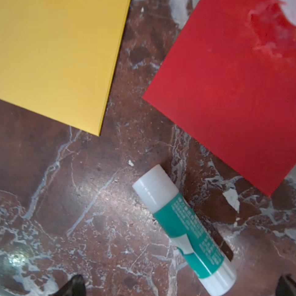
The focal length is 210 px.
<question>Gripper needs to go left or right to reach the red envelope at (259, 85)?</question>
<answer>For the red envelope at (259, 85), it's right.</answer>
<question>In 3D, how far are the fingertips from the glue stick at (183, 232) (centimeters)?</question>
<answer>Roughly 3.9 centimeters.</answer>
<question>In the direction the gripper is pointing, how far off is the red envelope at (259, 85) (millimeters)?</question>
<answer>79 millimeters forward.</answer>
